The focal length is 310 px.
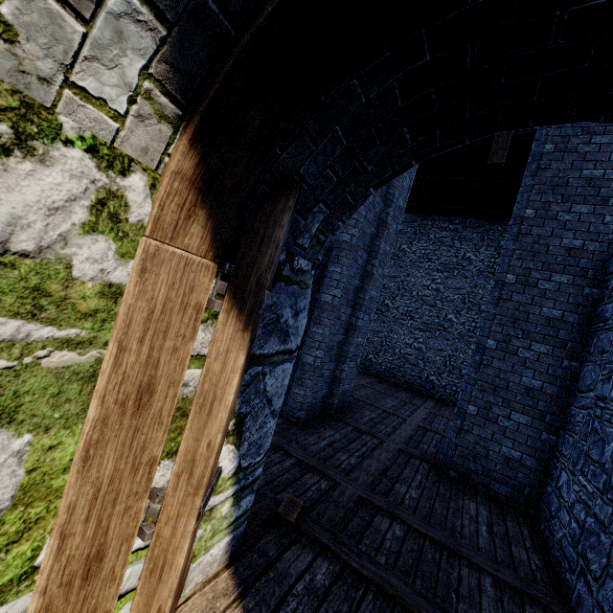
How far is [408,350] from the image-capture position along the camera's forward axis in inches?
682

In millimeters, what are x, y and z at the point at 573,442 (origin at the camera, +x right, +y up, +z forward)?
(4515, -2294, 5188)

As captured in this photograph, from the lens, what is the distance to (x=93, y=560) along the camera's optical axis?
4.53ft

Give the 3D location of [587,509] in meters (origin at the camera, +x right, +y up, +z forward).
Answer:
(3.75, -2.70, 4.09)

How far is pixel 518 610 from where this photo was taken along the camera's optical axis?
3477 millimetres

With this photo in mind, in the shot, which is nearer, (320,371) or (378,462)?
(378,462)

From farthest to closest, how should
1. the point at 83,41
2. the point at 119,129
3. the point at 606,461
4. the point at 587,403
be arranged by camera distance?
the point at 587,403, the point at 606,461, the point at 119,129, the point at 83,41

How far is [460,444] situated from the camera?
672cm

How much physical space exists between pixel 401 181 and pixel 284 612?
9.03 m

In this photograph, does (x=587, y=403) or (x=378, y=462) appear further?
(x=378, y=462)

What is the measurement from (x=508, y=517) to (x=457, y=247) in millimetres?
14109

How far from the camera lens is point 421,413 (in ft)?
38.7

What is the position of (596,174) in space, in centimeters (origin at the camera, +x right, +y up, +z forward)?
(596, 271, 630)

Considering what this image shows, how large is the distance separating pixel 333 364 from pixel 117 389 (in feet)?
23.4

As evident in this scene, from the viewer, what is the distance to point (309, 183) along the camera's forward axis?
1870mm

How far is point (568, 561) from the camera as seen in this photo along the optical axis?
4.19 metres

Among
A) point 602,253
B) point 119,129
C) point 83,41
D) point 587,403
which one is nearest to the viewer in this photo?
point 83,41

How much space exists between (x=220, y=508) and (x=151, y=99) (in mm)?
2398

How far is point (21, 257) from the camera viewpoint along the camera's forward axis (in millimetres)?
927

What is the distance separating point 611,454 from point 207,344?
5.23 meters

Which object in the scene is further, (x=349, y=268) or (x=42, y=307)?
(x=349, y=268)

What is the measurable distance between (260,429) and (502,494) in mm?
6531

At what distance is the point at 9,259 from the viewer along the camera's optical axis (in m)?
0.90
